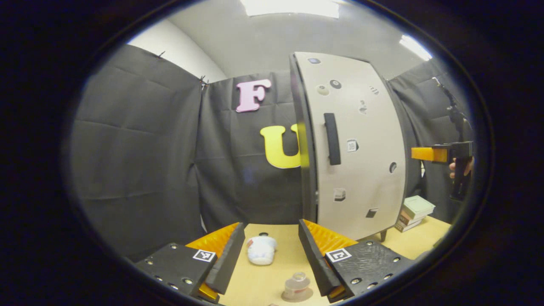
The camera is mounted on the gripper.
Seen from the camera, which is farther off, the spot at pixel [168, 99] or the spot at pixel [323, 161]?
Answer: The spot at pixel [168, 99] is further away.
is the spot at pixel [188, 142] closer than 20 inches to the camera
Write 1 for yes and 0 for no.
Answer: 0
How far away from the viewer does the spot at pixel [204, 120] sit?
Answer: About 39.7 inches from the camera.
